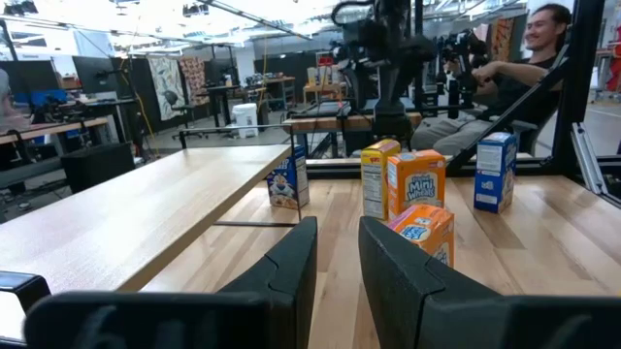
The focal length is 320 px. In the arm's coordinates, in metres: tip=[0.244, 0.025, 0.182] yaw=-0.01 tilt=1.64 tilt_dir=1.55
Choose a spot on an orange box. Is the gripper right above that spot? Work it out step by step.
Orange box: pixel (417, 169)
Where the gripper would land: below the picture
Gap right in the picture ≈ 0.134 m
Gap up in the picture ≈ 0.339 m
Picture right, in the arm's axes = (cos(yaw), sin(yaw)) = (cos(-0.01), sin(-0.01)) = (1.000, -0.010)
Picture up, in the arm's axes = (-sin(yaw), cos(yaw)) = (0.010, 1.000)
Move = gap right × picture right + gap up × picture up = 0.134 × (1.000, -0.010) + 0.339 × (0.010, 1.000) = (0.137, 0.338) m
Target = tip + move = (0.244, 0.025) + (0.137, 0.338) = (0.381, 0.363) m
Length of the move = √(0.137² + 0.338²) = 0.365 m
Lined up (within 0.02 m)? 0.365 ≥ 0.02, so no
